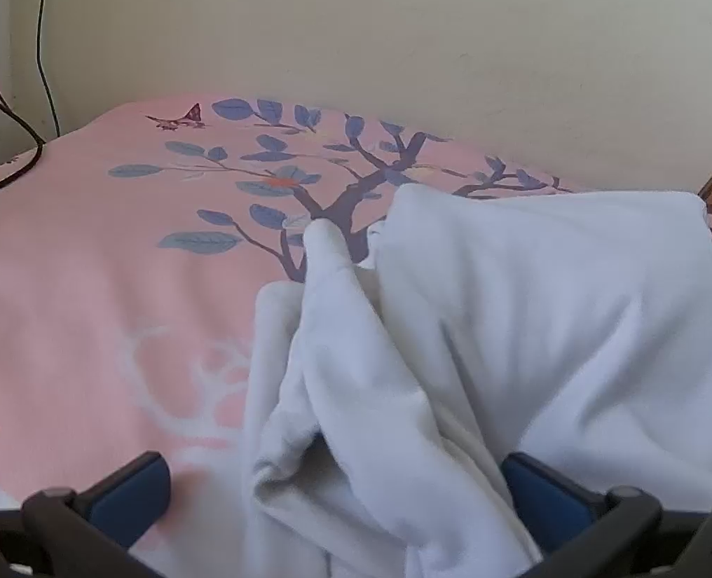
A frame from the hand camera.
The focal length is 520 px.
**Give a pixel on a small white shirt, and its distance along the optical axis in centimeters.**
524,347, 13.9 cm

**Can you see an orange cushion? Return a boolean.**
false

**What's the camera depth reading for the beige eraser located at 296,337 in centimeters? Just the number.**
not in view

**How far back from the lens is point 3,468 in centimeters? Just the number.**
12.7

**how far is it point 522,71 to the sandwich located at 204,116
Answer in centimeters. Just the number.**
not found

**If I'm looking through this camera, how far away is the pink bedsheet located at 62,291 in centimeters? Just the number.**
20.7

**distance camera point 514,312
Answer in centimeters. Just the number.**
14.3

